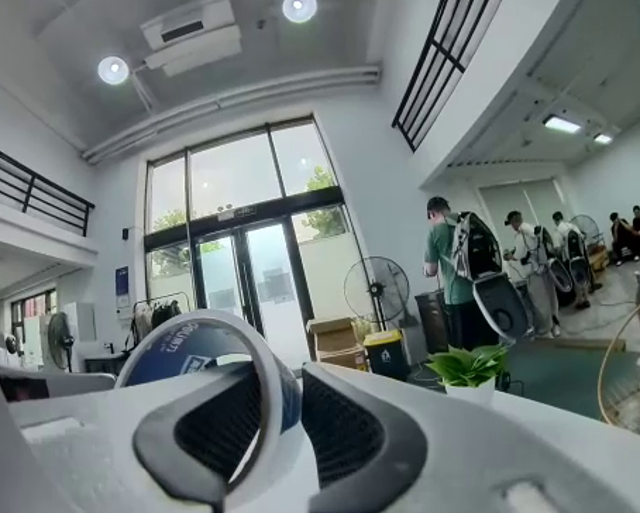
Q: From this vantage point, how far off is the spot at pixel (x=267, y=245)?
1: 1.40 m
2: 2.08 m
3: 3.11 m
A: 3
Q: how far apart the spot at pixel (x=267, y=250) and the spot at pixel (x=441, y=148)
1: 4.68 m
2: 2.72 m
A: 2
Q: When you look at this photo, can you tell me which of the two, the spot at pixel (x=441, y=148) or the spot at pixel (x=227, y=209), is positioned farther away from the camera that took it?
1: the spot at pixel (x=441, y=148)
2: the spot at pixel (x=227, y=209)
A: 2
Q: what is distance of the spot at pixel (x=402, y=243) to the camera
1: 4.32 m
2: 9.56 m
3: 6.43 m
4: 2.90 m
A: 4
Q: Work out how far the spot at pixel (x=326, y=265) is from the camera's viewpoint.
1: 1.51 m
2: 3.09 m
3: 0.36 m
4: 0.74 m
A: 2
